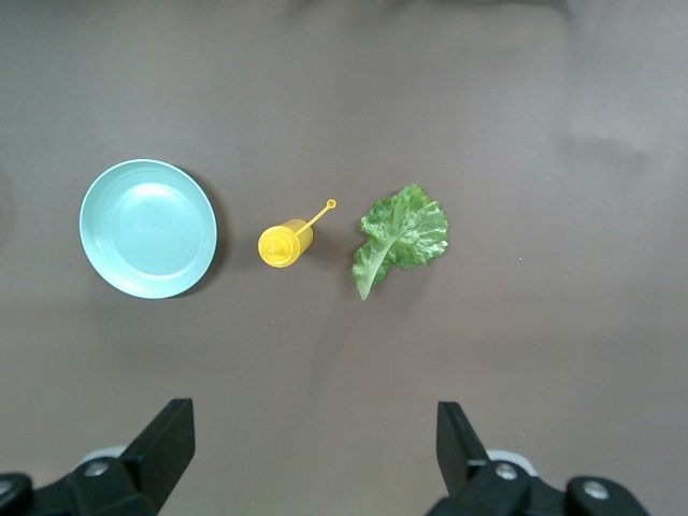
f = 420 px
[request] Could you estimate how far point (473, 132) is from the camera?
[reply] 58.3 cm
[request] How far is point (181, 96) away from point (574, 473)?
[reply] 83.3 cm
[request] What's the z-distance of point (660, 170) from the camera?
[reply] 58.4 cm
